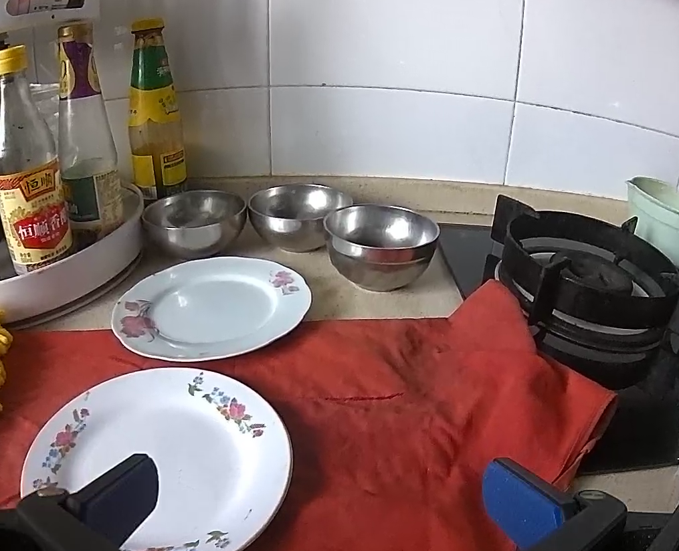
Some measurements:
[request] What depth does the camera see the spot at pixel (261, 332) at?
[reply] approx. 392mm
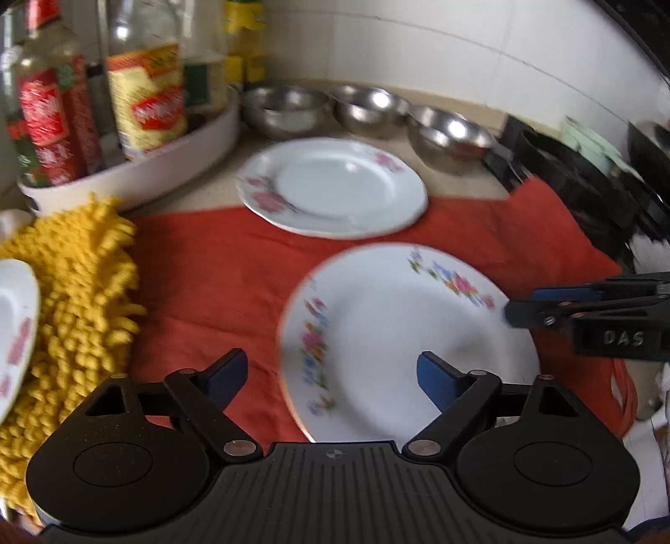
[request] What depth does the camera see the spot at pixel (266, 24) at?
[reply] approx. 350mm
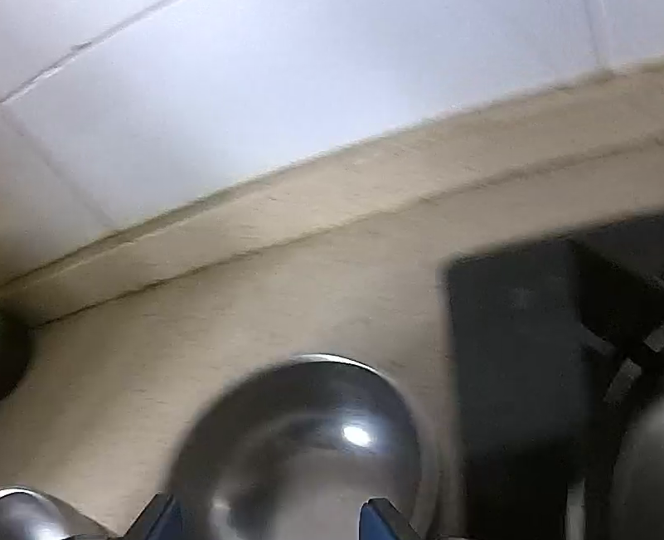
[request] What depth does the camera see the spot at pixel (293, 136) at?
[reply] approx. 350mm
